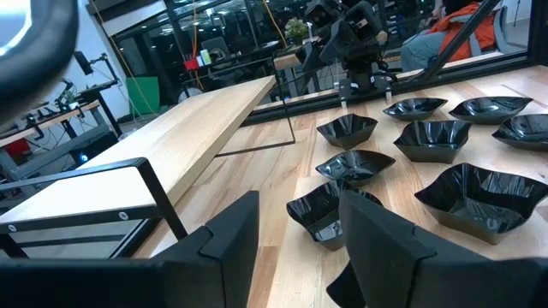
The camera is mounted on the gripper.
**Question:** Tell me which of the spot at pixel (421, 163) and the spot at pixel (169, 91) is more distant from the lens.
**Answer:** the spot at pixel (169, 91)

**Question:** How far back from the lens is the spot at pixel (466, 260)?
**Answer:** 5.6 cm

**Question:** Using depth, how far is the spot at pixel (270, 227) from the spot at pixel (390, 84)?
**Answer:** 50.2 cm

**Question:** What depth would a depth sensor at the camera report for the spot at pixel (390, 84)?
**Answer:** 67.5 cm

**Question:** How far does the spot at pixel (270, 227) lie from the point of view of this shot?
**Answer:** 36.3 cm

